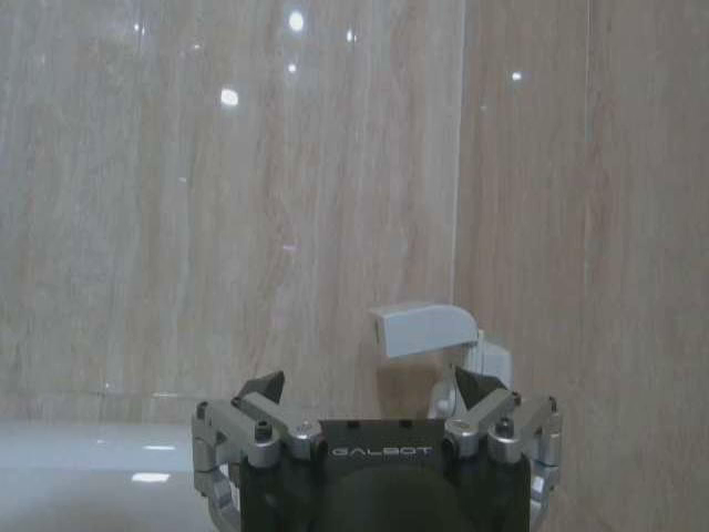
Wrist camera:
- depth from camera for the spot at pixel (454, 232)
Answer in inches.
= 20.0
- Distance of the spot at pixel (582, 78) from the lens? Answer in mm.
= 363
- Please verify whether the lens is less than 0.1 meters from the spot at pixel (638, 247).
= No
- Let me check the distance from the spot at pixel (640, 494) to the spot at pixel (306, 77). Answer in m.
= 0.499
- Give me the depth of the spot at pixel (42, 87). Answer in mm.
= 438
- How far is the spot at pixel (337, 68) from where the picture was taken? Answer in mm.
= 506
